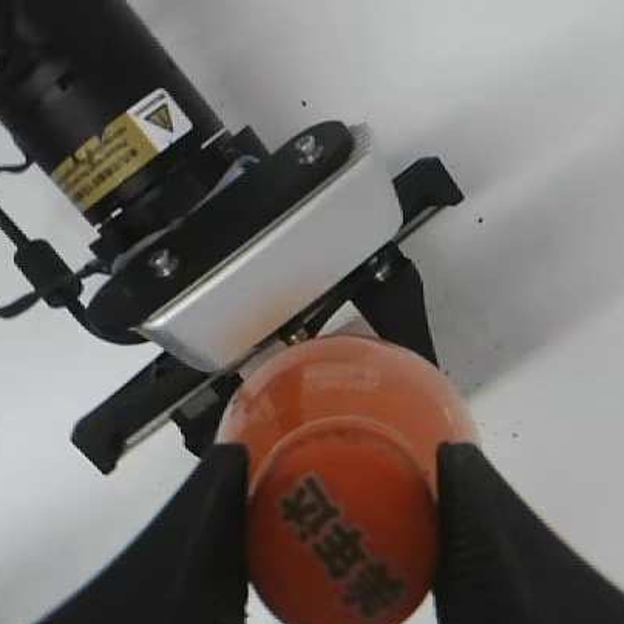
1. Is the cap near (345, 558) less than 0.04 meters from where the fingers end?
Yes
